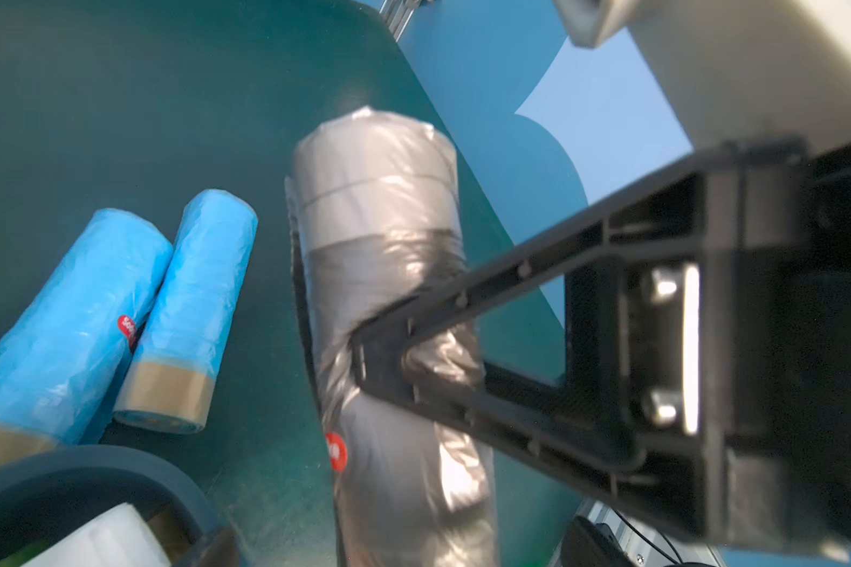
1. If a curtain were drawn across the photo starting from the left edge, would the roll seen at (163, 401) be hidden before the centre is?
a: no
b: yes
b
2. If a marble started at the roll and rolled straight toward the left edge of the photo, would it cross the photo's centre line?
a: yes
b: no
b
